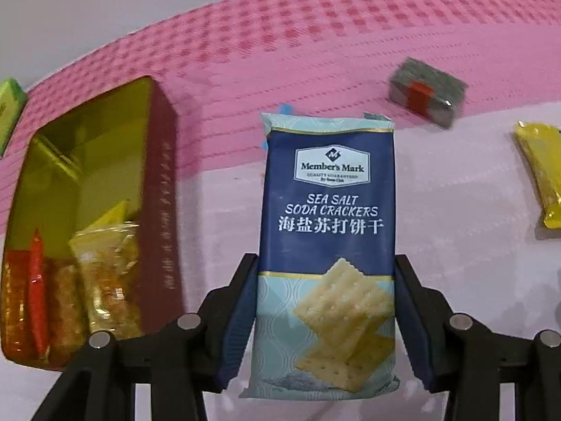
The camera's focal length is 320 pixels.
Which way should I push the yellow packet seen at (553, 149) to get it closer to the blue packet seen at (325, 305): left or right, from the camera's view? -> left
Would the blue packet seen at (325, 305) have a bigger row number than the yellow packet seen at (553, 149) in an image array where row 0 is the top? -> yes
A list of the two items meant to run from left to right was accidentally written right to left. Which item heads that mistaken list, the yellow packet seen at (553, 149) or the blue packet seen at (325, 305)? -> the yellow packet
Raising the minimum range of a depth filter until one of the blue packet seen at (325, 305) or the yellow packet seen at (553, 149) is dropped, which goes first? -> the blue packet
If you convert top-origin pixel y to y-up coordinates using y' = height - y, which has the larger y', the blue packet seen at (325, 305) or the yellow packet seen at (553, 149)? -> the yellow packet
